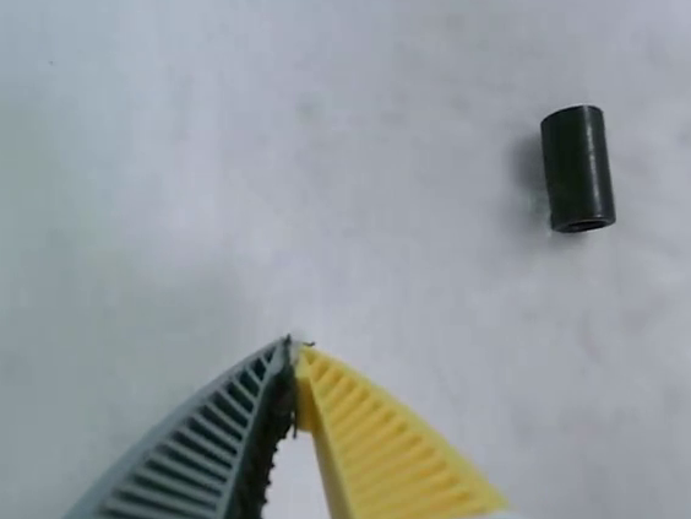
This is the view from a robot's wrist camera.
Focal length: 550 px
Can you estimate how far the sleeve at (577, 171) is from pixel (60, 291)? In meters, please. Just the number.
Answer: 0.159
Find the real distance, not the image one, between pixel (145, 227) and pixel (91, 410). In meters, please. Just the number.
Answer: 0.058
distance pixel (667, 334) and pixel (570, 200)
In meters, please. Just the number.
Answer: 0.049
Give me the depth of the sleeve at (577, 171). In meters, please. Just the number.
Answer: 0.160
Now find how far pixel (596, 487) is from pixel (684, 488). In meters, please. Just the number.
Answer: 0.025
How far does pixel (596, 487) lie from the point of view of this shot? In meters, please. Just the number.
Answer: 0.157
